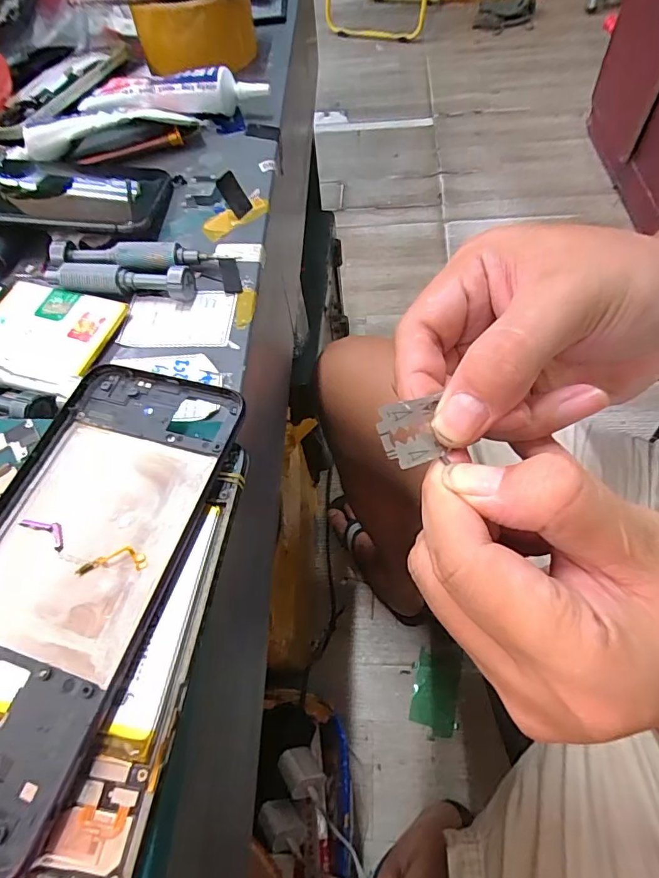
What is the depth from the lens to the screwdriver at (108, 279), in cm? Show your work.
Edges: (40, 278), (196, 285)
Physical size across the view ≈ 8.6 cm
Size in pixels = √((196 - 40)² + (285 - 278)²) = 156 px
Focal length ≈ 480 px
Distance = focal length × physical size / size in pixels = 480 × 8.6 / 156 = 26.5 cm
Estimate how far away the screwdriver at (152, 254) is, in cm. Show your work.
Edges: (49, 256), (234, 258)
Physical size across the view ≈ 10.5 cm
Size in pixels = √((234 - 49)² + (258 - 256)²) = 185 px
Distance = focal length × physical size / size in pixels = 480 × 10.5 / 185 = 27.2 cm
